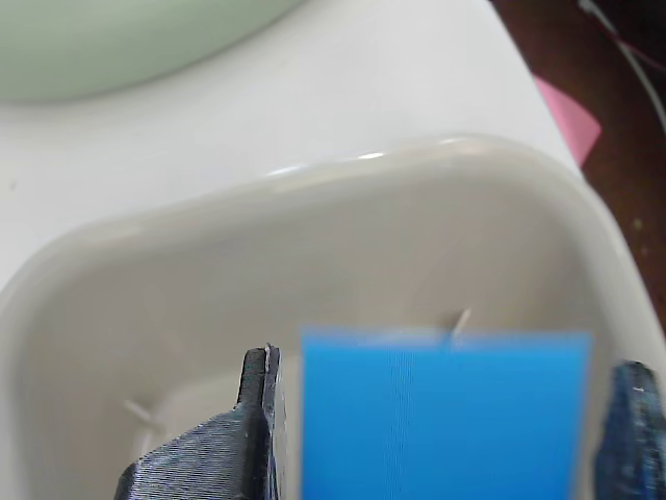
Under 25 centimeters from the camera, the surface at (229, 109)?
No.
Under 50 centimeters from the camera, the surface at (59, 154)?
Yes.
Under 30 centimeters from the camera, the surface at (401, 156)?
Yes.
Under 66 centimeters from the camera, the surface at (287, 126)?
Yes.
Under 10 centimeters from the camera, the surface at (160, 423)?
No.
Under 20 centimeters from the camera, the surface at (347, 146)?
No.
